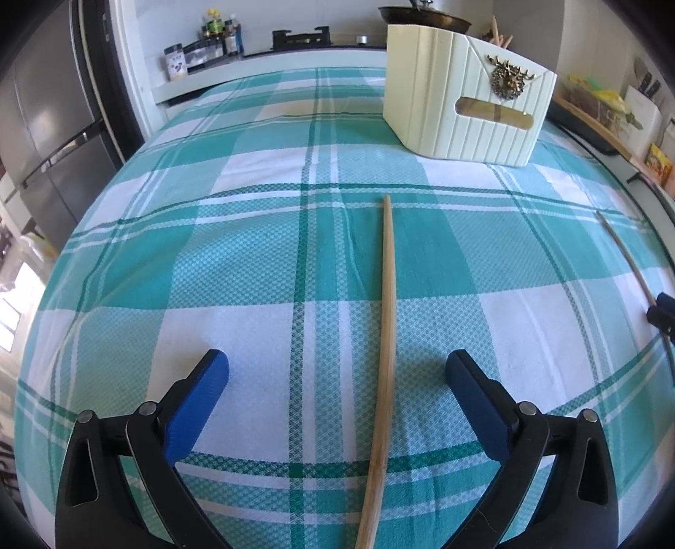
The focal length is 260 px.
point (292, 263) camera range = 14 centimeters
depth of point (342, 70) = 46 centimeters
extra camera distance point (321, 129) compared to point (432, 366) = 14 centimeters
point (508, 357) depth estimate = 11 centimeters
